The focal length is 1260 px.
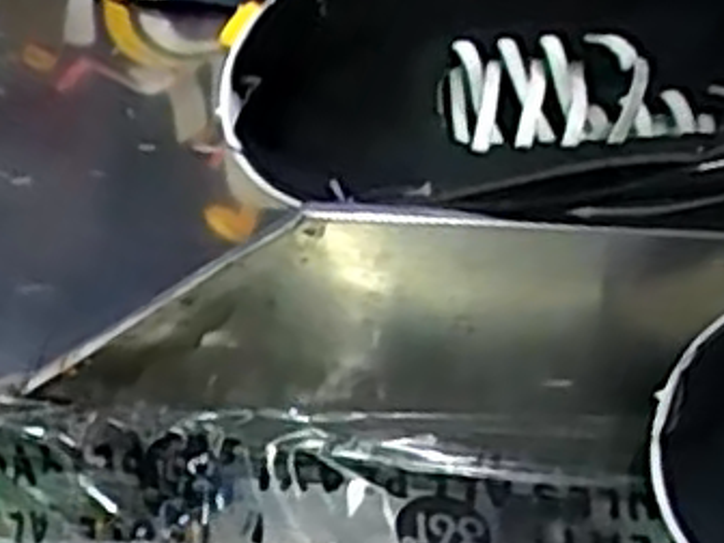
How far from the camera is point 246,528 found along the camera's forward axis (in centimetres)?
43.3

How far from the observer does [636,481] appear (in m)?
0.484

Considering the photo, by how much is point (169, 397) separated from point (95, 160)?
0.246m

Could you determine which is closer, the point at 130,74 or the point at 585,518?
the point at 585,518

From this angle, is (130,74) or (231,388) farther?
(130,74)

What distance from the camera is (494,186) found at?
42.7cm

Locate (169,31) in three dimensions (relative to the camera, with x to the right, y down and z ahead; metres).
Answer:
(-0.143, -0.178, 0.942)

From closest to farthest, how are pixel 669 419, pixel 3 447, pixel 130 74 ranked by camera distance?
pixel 669 419, pixel 3 447, pixel 130 74

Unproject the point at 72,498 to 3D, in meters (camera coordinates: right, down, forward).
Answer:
(-0.113, 0.089, 0.483)

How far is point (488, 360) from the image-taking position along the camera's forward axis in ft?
1.535

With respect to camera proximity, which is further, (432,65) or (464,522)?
(432,65)

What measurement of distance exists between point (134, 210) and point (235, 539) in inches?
9.66

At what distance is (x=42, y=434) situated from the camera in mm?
478

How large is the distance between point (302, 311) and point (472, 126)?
0.099 metres

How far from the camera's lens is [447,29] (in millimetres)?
496

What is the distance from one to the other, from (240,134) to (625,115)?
147mm

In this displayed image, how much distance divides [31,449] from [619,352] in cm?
22.7

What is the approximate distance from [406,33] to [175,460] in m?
0.186

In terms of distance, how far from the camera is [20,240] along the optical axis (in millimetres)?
597

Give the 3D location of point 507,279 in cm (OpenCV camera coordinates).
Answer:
(5.0, 0.3, 44.4)

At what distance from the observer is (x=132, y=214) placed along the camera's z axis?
0.627 meters

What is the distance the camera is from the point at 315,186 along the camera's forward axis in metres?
0.453

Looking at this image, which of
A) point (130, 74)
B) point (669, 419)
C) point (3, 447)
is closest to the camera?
point (669, 419)
